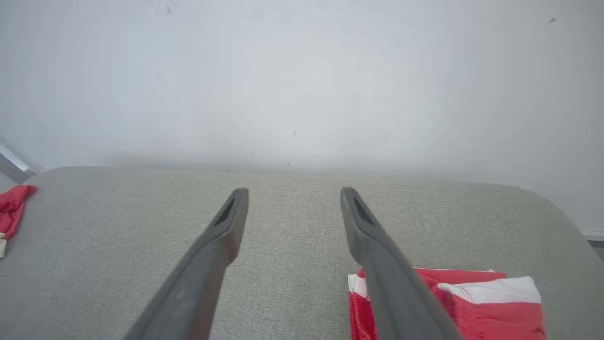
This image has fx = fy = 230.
[INFO] farther from viewpoint the surface at (108, 81) vs the surface at (273, 232): surface at (108, 81)
[INFO] dist the surface at (205, 185) to the surface at (204, 72) (mm): 208
[INFO] camera range to the surface at (49, 230) (mm): 350
[INFO] farther object (the surface at (117, 323) | the surface at (242, 26)): surface at (242, 26)
